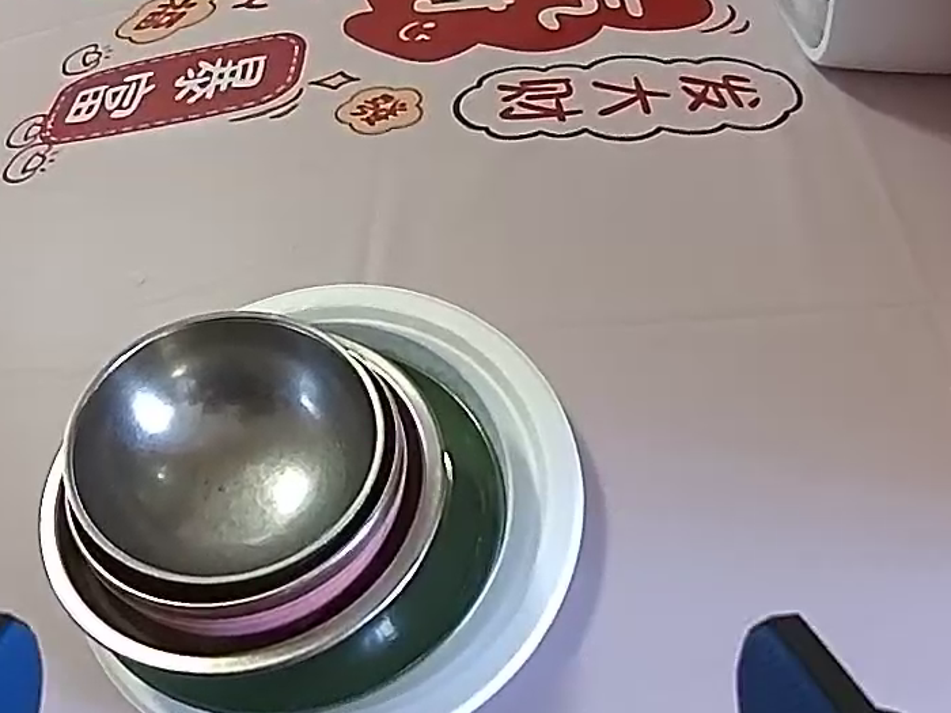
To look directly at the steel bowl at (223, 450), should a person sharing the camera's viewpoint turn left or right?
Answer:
left
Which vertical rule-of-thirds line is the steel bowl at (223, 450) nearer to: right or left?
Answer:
left
